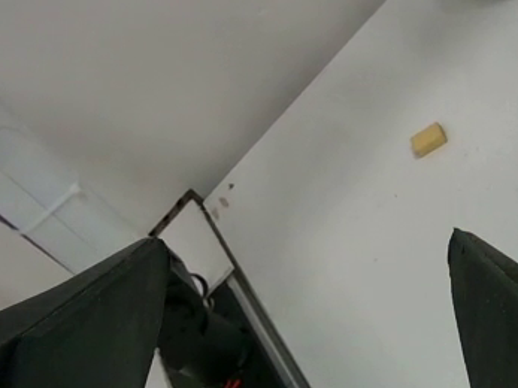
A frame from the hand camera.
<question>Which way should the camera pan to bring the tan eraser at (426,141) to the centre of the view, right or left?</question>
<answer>right</answer>
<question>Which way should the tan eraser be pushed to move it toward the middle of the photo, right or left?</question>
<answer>left</answer>
